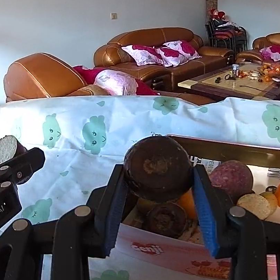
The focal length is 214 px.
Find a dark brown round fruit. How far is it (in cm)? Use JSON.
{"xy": [159, 172], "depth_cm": 11.0}
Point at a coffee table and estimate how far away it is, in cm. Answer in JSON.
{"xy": [246, 82], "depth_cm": 173.1}
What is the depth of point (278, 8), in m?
3.300
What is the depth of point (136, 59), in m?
2.442
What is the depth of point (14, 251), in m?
0.046
